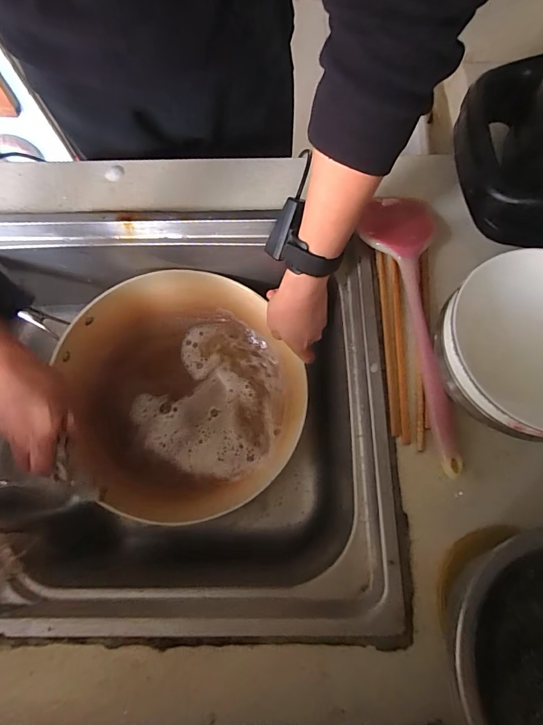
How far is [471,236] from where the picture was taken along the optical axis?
1.466ft

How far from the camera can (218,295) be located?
0.597m

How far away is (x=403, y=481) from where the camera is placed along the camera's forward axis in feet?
1.235

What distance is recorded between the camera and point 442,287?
1.384 feet

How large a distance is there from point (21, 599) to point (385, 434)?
0.362 m

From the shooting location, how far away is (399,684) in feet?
1.098

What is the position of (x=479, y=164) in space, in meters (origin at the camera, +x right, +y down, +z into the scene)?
(0.204, -0.195, 0.374)

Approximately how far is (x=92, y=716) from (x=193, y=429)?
304mm

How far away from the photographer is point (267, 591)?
0.369 metres

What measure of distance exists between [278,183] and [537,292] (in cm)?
30.9

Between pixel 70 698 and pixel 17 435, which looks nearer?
pixel 70 698

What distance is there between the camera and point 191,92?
0.462 metres

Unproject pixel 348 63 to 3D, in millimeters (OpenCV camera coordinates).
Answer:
(56, -218, 274)

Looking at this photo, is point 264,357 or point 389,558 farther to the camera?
point 264,357

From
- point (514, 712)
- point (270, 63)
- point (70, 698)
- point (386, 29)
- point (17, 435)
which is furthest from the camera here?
point (270, 63)

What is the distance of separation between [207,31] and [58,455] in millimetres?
488

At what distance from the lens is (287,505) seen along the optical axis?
55.2 centimetres

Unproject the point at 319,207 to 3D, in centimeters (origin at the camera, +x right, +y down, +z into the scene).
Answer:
(4.4, -14.4, 35.5)

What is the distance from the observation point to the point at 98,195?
477mm

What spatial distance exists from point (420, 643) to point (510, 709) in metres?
0.079

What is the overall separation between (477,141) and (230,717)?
562 mm

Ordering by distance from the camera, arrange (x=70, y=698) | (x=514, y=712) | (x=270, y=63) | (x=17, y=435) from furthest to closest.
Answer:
(x=270, y=63)
(x=17, y=435)
(x=70, y=698)
(x=514, y=712)
